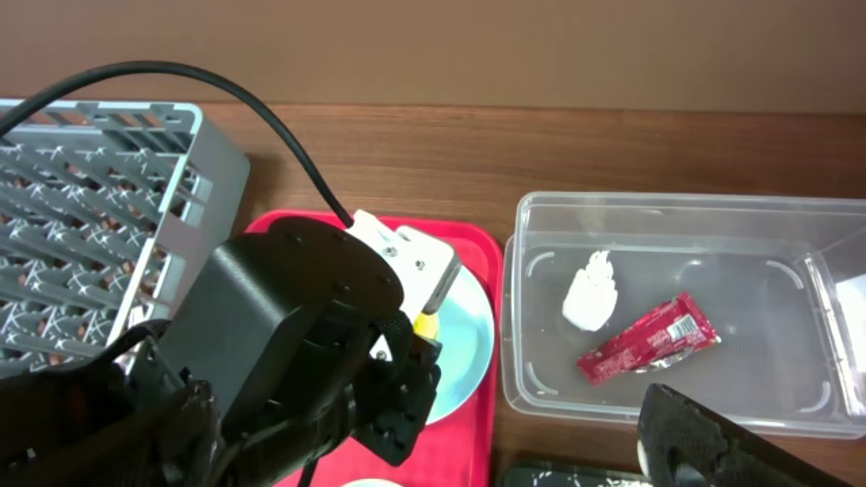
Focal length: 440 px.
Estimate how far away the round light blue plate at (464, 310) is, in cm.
43.0
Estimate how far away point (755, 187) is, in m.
0.490
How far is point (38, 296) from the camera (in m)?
0.493
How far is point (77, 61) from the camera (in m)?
0.577
